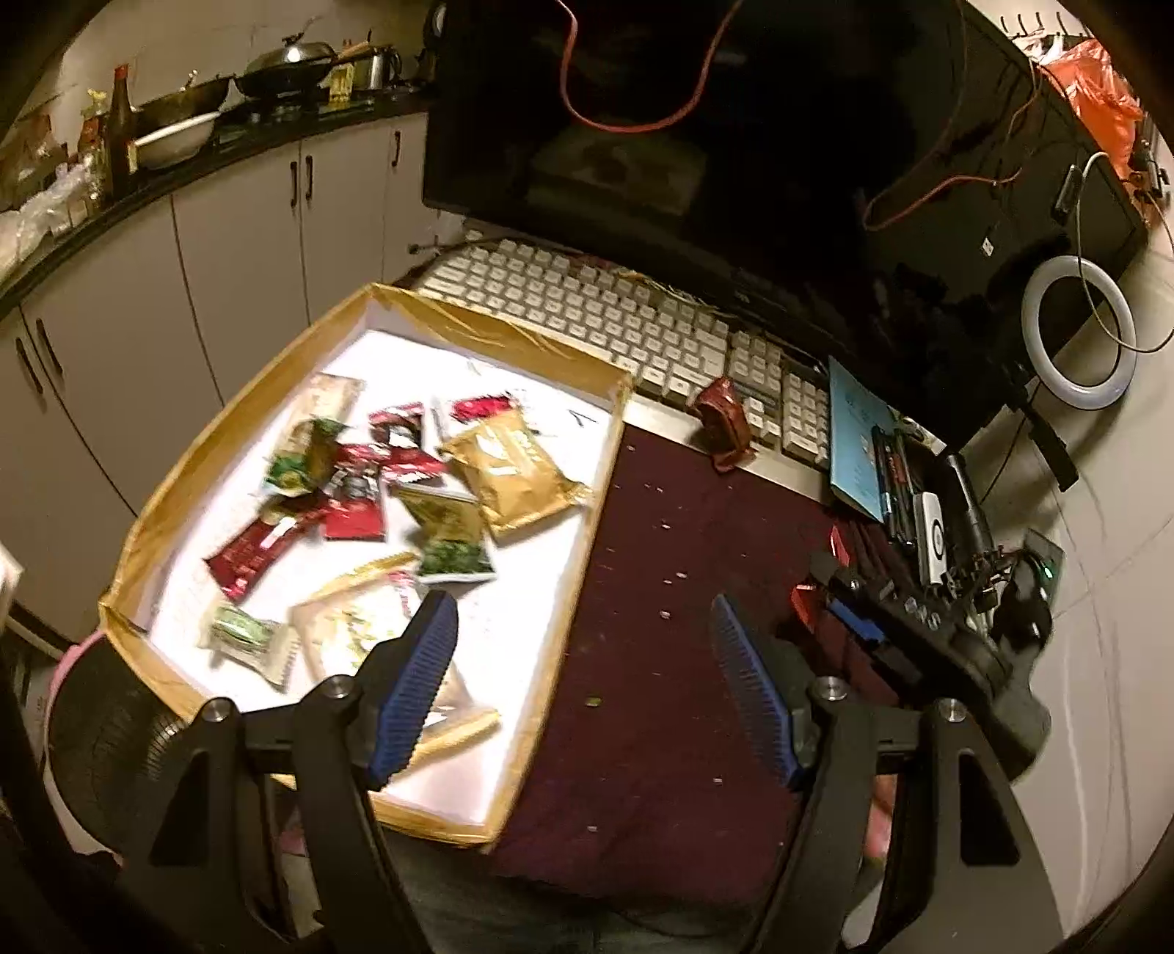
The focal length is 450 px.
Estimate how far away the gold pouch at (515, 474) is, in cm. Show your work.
Physical size ≈ 7.2 cm
Edge pixels: (480, 419), (543, 519)
Apparent size = √((543 − 480)² + (519 − 419)²) = 118 px
Depth = focal length × physical size / apparent size = 450 × 7.2 / 118 = 27.5 cm
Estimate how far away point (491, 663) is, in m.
0.217
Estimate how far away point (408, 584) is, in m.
0.207
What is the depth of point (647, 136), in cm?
30.0
